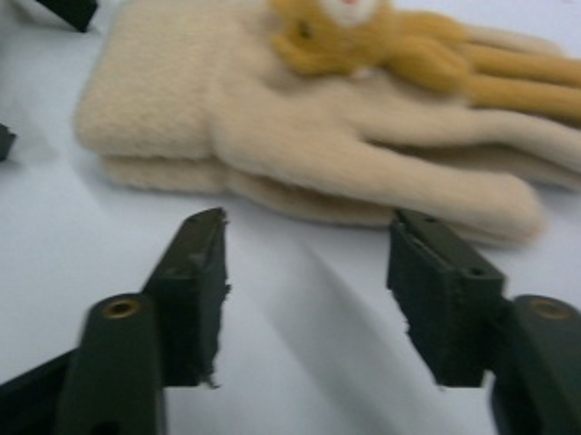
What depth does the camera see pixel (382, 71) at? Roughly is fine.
14 centimeters.
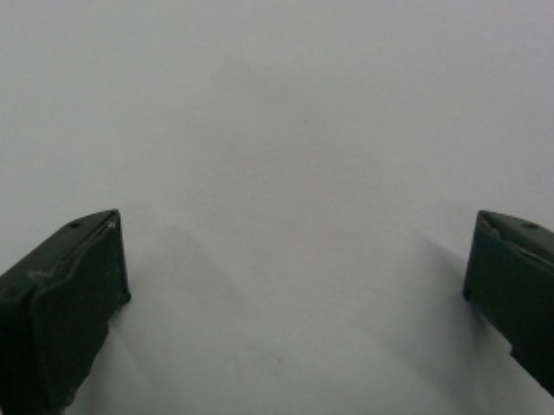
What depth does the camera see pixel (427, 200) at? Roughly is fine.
12 centimeters.
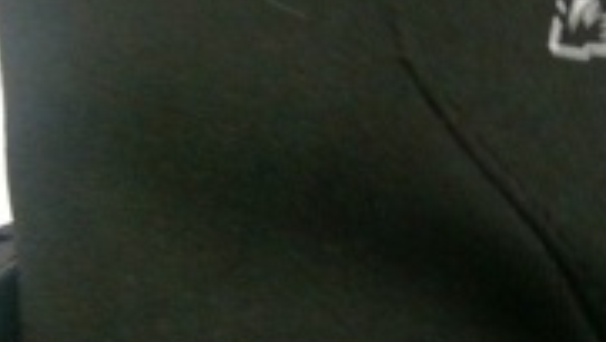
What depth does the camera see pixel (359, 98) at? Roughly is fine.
8 centimeters.
